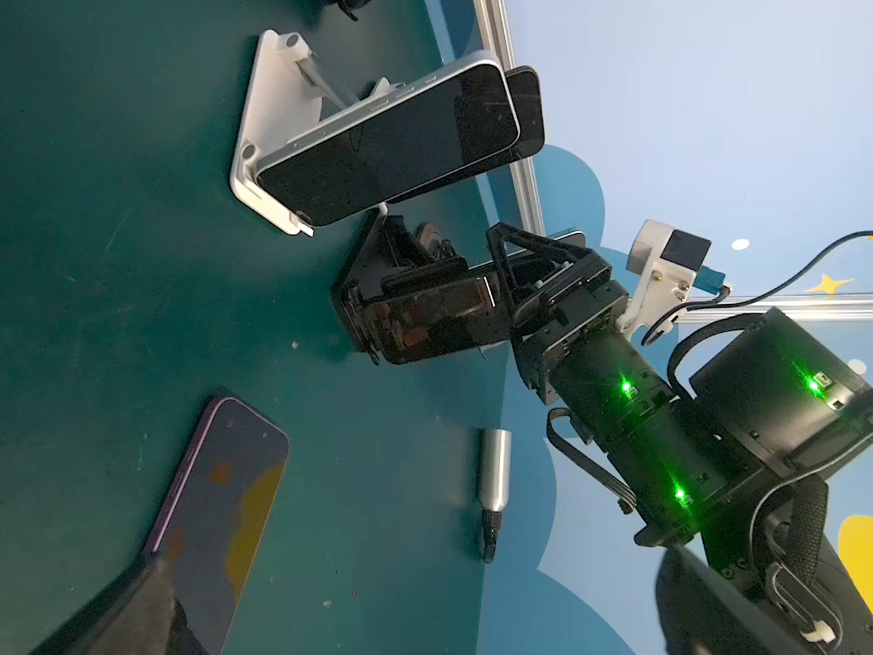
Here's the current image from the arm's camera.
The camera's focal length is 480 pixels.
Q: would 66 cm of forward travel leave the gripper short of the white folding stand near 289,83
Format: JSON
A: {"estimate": false}
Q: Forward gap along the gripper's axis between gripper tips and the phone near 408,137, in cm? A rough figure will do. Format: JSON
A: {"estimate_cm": 21}
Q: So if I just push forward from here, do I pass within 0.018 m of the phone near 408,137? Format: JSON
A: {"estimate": false}
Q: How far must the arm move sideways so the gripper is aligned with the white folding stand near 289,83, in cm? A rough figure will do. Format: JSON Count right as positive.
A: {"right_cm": -8}
